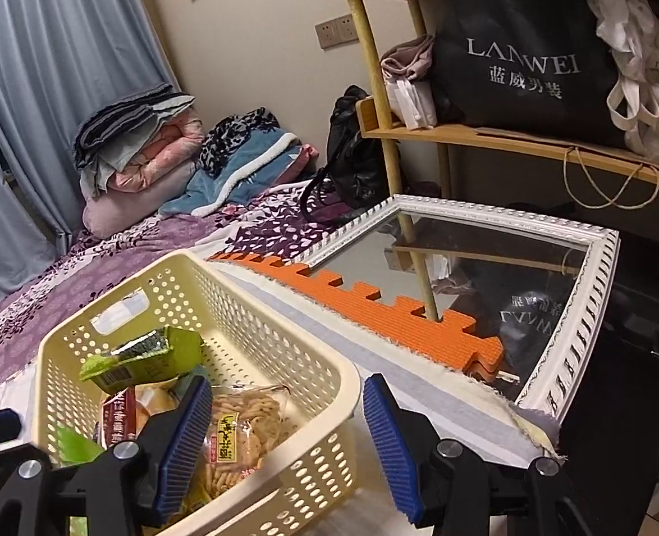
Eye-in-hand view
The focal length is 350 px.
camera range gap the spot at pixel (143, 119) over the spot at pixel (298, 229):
29.2 cm
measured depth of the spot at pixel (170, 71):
146.0 cm
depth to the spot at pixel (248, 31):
107.8 cm
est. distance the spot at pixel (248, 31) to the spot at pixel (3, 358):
140.0 cm
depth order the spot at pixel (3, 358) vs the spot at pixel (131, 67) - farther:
the spot at pixel (131, 67)
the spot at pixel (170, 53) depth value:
149.1 cm
